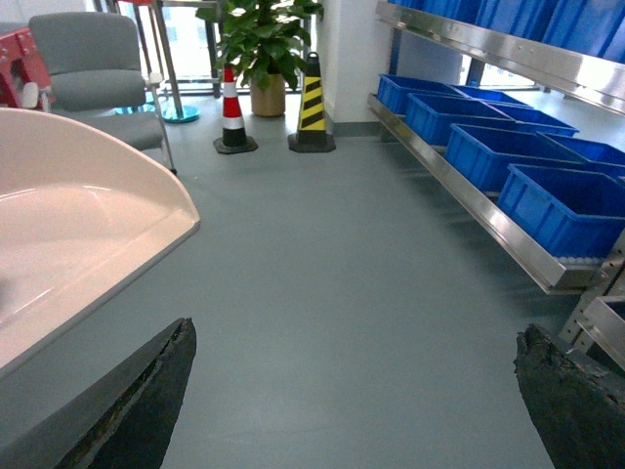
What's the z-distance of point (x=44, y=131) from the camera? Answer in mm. 275 millimeters
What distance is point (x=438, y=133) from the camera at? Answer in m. 1.994 meters
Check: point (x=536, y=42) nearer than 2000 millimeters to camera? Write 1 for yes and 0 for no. 1
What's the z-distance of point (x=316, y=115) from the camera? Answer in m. 2.759 meters
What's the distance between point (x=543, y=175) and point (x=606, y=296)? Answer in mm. 532 millimeters
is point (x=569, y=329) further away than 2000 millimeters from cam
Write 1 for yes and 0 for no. 0
